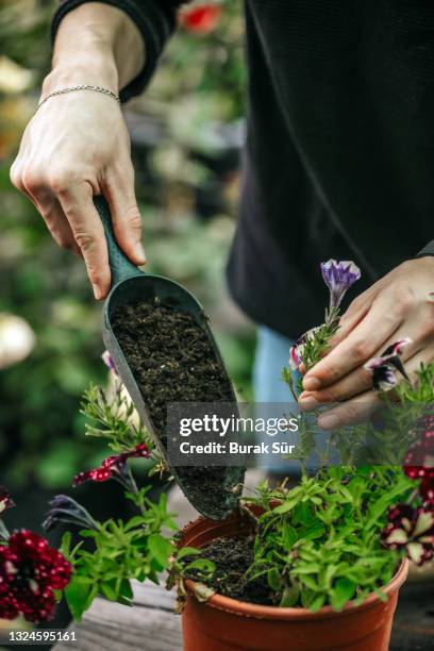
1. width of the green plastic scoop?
8.4 cm
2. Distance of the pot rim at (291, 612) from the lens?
76.6 cm
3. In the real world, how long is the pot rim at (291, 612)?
14.2 cm
